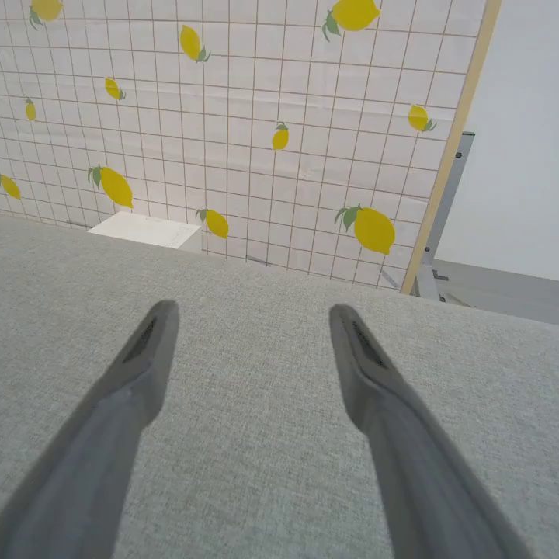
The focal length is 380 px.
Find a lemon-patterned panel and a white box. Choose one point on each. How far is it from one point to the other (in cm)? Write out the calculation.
Lemon-patterned panel: at (209, 116), depth ~ 74.6 cm
White box: at (146, 230), depth ~ 86.1 cm
Gap across the image ~ 25.7 cm
Depth gap = 86.1 - 74.6 = 11.5 cm
Total distance = sqrt(gap across the image**2 + depth gap**2) = sqrt(25.7**2 + 11.5**2) = 28.2 cm
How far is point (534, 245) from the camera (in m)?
0.828
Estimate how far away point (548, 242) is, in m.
0.814
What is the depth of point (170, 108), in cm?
76.4
